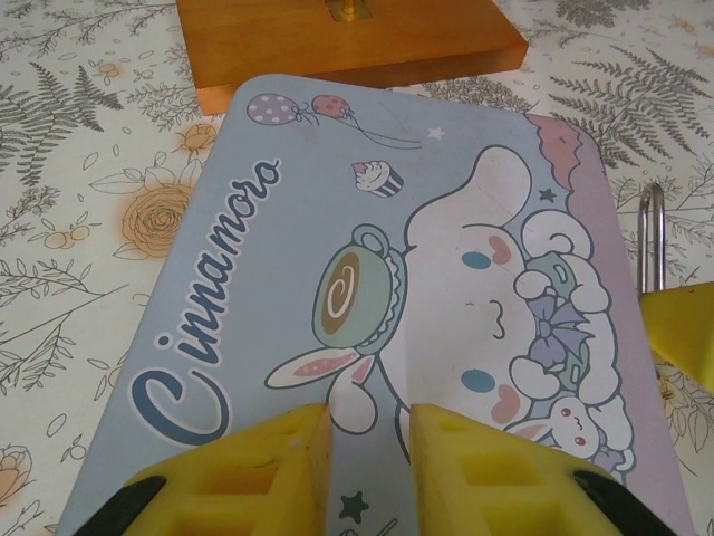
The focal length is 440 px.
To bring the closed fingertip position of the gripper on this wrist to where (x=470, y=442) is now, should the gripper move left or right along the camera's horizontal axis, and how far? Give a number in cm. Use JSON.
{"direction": "right", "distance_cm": 1.7}

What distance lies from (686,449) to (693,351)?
2.88 inches

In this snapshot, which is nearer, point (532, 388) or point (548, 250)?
point (532, 388)

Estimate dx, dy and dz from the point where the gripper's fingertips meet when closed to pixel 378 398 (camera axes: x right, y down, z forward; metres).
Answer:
(0.002, -0.004, 0.008)

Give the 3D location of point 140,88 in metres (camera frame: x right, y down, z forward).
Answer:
(-0.130, -0.106, 0.254)

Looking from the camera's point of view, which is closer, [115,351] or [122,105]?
[115,351]

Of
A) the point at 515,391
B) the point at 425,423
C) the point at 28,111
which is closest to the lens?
the point at 425,423

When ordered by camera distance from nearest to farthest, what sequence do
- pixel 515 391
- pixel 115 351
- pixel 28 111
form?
1. pixel 515 391
2. pixel 115 351
3. pixel 28 111

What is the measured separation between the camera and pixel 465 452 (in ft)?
0.232

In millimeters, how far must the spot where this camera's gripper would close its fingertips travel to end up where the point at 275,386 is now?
24

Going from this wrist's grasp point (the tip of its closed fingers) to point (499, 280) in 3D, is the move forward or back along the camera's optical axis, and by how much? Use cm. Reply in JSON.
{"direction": "forward", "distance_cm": 2.6}

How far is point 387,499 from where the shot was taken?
0.302ft

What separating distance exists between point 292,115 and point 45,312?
13.4cm

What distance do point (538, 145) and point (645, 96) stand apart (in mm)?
210

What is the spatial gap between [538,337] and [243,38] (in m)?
0.243

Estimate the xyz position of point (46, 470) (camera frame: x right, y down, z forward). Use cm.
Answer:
(-11.0, 7.1, 15.1)

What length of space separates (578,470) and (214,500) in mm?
53

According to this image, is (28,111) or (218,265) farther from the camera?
(28,111)

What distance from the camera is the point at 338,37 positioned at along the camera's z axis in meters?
0.267

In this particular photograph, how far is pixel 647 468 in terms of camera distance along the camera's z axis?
97 mm

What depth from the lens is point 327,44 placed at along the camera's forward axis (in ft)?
0.863

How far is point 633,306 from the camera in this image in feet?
0.390

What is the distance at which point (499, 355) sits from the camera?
11.0 centimetres

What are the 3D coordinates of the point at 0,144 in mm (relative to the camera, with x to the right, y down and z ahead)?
(-187, -64, 223)

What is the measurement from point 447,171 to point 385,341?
0.061 metres

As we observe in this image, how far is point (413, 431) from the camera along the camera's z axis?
9.2 centimetres

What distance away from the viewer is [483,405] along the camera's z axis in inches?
4.06
